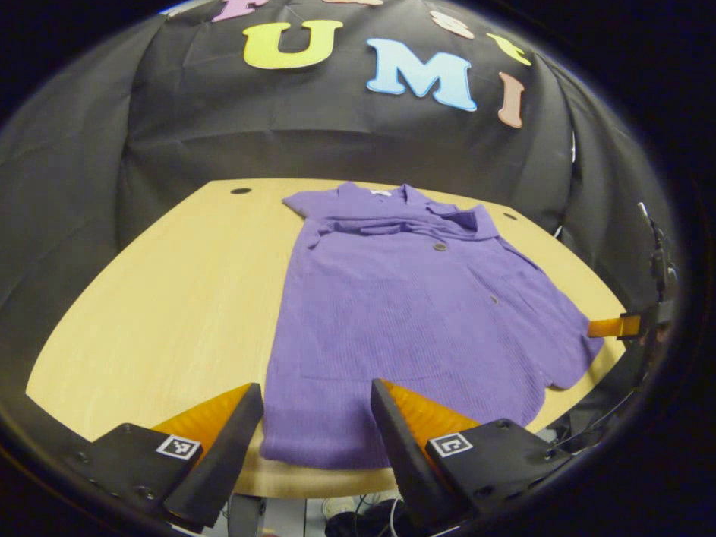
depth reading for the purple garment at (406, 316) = 267 mm
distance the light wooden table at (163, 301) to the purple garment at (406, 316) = 294 mm
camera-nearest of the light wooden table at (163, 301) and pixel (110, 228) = the light wooden table at (163, 301)
